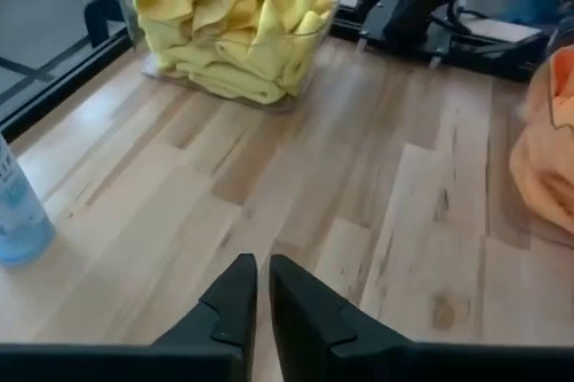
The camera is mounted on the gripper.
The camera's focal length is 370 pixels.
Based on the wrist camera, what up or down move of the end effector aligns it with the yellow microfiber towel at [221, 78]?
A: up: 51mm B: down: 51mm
A
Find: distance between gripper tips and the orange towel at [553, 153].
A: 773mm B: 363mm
B
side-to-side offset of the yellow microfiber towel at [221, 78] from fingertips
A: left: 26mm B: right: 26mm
A
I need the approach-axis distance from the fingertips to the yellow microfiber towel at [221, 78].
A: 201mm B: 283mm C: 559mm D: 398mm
D
